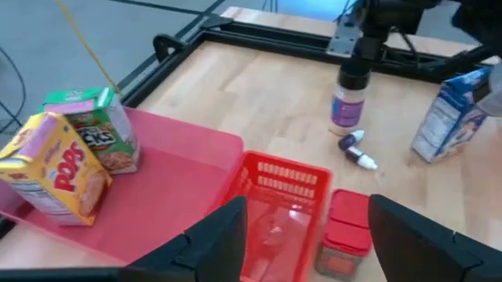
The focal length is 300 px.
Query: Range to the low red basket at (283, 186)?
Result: about 38.6 cm
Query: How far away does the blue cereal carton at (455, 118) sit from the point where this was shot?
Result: about 36.2 cm
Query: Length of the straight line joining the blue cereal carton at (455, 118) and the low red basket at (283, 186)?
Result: about 23.0 cm
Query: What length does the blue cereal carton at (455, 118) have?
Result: about 13.8 cm
